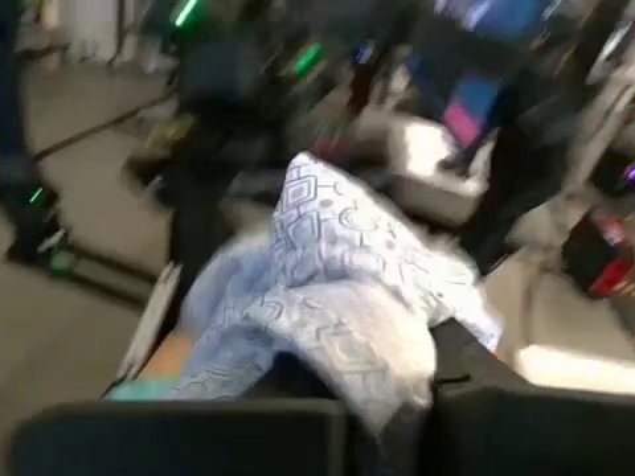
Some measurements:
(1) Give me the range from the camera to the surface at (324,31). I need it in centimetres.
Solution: Depth: 27.5 cm.
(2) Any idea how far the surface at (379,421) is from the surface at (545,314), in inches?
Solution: 110.0 in
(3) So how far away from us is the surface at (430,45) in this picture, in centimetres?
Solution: About 31.4 cm from the camera.
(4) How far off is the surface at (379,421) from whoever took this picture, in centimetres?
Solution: Depth: 6.5 cm.
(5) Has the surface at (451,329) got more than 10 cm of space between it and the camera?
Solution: no
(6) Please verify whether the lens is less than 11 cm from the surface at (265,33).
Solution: no
